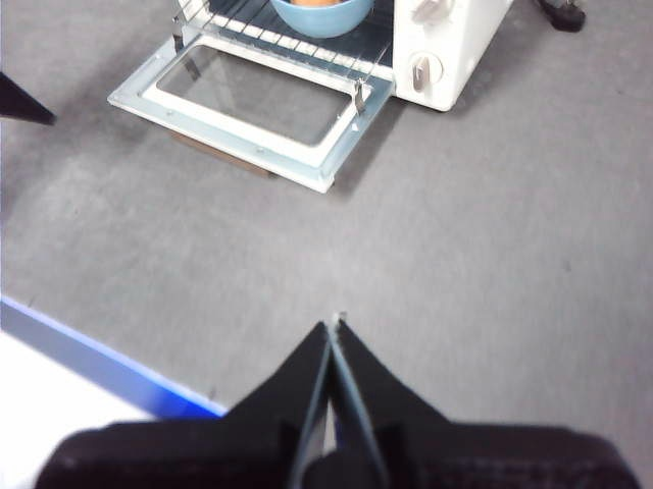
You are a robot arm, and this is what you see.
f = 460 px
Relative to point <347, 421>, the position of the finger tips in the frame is higher.
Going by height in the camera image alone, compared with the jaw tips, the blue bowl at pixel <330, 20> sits higher.
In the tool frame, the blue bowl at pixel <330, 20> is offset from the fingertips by 0.1 inches to the left, 4.4 inches up and 14.8 inches forward.
